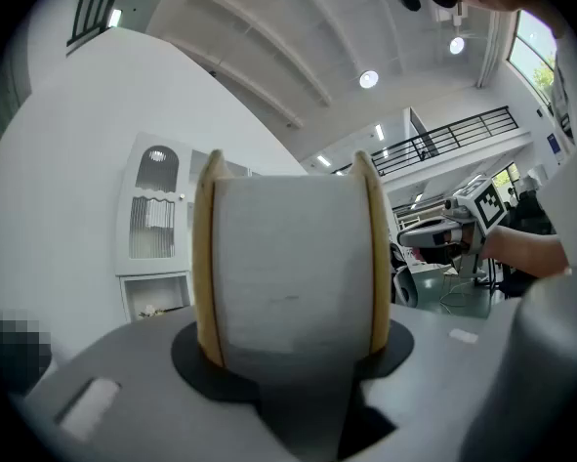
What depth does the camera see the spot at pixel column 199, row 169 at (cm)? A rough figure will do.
Roughly 81 cm from the viewpoint.
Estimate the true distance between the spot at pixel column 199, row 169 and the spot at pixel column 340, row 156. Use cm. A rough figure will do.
Estimated: 546 cm.
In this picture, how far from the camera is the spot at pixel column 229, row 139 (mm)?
The camera is 1138 mm from the spot at pixel column 229, row 139.
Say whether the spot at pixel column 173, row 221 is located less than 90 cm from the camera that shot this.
yes
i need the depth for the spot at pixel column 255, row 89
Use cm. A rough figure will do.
296 cm from the camera.
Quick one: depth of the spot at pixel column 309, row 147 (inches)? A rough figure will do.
179 in, roughly.
